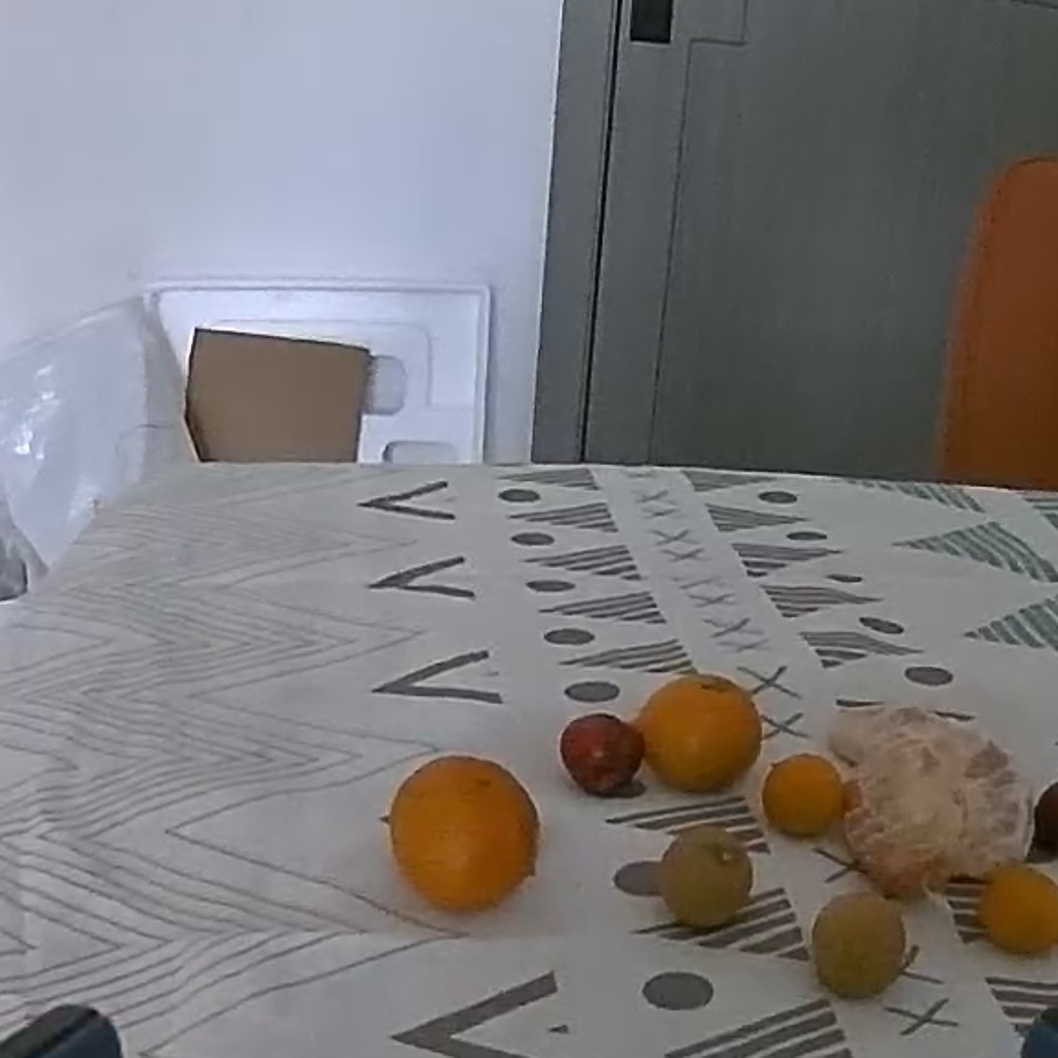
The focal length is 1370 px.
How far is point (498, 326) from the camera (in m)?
1.85
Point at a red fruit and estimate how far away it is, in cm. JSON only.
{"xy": [596, 748], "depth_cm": 42.4}
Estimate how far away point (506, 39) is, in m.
1.66
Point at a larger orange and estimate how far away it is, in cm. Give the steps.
Position in the image: (463, 831)
Endpoints: (409, 777), (517, 885)
Size in the image = sqrt((517 - 409)^2 + (885 - 777)^2) = 153 px
Real size: about 4.1 cm
Depth = focal length * real size / size in the image = 1370 * 4.1 / 153 = 36.7 cm
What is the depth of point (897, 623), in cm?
54.7
